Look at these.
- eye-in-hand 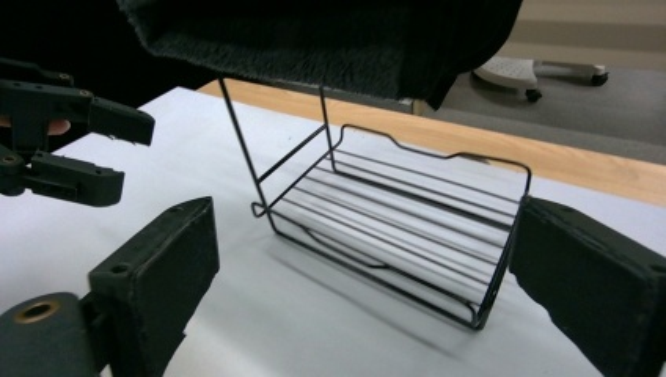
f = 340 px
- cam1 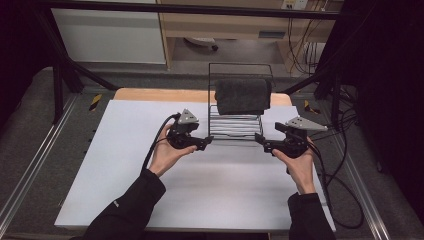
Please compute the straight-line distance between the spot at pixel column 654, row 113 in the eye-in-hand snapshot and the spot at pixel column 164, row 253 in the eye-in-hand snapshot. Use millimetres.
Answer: 1913mm
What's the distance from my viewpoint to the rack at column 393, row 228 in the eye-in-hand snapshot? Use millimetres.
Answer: 321mm
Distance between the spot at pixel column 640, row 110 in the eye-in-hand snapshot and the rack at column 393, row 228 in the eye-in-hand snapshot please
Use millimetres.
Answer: 1685mm
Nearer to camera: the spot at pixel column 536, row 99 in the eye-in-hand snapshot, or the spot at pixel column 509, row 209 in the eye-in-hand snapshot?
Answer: the spot at pixel column 509, row 209 in the eye-in-hand snapshot
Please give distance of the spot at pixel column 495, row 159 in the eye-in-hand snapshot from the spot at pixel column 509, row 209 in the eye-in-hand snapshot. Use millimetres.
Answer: 84mm
